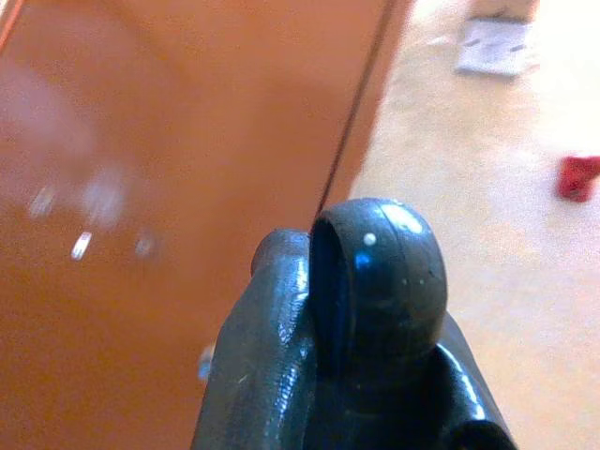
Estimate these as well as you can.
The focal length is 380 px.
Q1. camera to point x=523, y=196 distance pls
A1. approx. 59.8 centimeters

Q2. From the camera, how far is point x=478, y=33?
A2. approx. 73.1 centimeters

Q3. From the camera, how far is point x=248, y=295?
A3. approx. 6.8 centimeters

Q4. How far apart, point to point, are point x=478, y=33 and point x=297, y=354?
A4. approx. 84.3 centimeters

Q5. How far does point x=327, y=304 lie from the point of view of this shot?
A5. approx. 6.1 centimeters

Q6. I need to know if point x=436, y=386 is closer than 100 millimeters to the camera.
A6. yep

